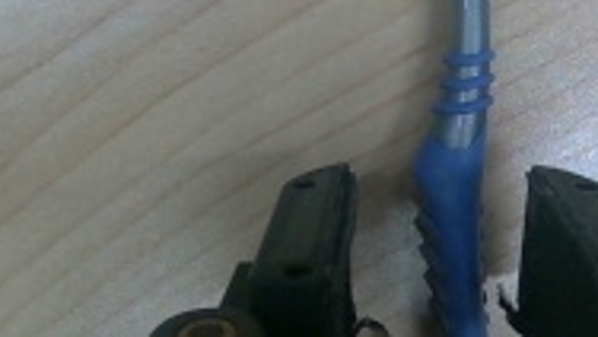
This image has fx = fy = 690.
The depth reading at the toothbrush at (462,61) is 10.4 cm.
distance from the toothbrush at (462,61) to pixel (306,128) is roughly 2.7 cm
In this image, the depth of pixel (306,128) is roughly 11.3 cm.
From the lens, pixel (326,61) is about 11.1 cm away.
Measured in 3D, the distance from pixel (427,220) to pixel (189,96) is 4.3 cm.
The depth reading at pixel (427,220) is 10.8 cm.
